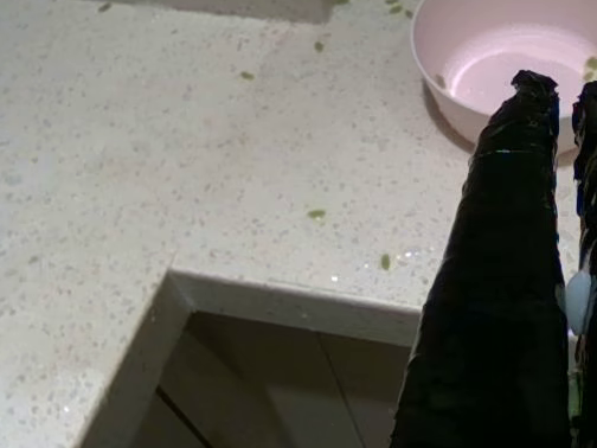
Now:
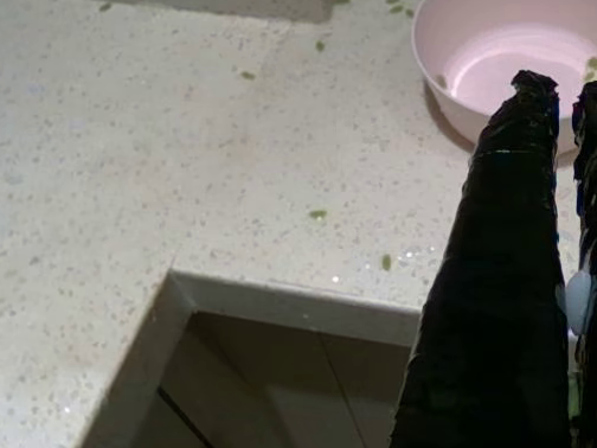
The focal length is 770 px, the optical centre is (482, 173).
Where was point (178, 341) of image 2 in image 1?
[177, 341]
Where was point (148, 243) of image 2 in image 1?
[147, 243]
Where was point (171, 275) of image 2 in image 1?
[170, 275]
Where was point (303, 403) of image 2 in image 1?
[303, 403]
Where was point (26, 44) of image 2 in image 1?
[26, 44]
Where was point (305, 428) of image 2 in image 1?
[304, 428]
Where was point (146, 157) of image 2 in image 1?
[145, 157]
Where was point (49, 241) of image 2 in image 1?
[48, 240]
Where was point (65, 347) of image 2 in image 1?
[64, 347]
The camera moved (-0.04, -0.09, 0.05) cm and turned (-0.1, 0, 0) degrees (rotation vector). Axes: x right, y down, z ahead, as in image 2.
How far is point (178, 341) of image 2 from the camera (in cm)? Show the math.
Match in image 1: (177, 341)
Lens distortion: small
With the camera's turn undone = (177, 341) rotated by (0.1, 0, 0) degrees = (177, 340)
Disparity in x = 177 - 178 = -1 px, too small to triangulate
Depth ≈ 37.9 cm
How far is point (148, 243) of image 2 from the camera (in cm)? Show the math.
Match in image 1: (147, 243)
Lens distortion: small
With the camera's turn undone = (147, 243) rotated by (0.1, 0, 0) degrees = (147, 242)
Disparity in x = 147 - 148 = -1 px, too small to triangulate
Depth ≈ 37.1 cm
